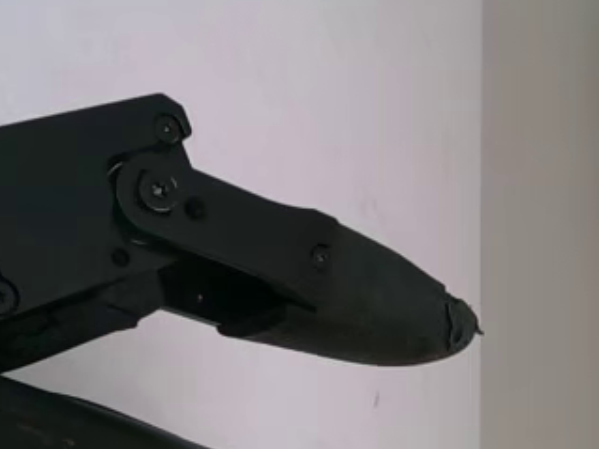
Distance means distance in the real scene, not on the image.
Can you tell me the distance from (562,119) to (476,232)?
0.414ft

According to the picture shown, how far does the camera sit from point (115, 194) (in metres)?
0.080

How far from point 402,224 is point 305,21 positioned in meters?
0.146

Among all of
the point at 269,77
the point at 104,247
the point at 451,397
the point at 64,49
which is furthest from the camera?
the point at 451,397

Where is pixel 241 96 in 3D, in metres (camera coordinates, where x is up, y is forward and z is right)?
(0.055, 0.326, -0.026)

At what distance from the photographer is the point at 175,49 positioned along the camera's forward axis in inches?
11.35

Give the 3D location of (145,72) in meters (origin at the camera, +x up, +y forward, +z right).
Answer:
(0.055, 0.268, -0.056)

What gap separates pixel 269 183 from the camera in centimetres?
33.6

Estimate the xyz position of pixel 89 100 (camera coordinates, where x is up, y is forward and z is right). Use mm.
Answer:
(41, 239, -69)

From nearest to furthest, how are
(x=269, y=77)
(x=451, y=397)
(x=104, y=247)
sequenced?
(x=104, y=247) → (x=269, y=77) → (x=451, y=397)

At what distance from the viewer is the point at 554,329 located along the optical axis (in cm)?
57.0

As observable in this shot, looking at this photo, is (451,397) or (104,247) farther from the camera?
(451,397)

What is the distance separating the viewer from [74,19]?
9.42 inches

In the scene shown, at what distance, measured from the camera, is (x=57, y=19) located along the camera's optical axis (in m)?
0.232

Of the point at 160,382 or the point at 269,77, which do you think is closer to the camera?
the point at 160,382

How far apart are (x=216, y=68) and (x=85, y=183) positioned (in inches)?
9.48

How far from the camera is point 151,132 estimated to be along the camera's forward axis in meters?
0.087

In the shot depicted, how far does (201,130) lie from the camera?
0.296 metres

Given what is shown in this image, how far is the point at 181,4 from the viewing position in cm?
29.6

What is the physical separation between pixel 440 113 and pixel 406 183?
0.351 ft

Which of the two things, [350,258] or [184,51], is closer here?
[350,258]

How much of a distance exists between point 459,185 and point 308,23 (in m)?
0.240

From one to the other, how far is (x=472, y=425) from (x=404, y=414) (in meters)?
0.128
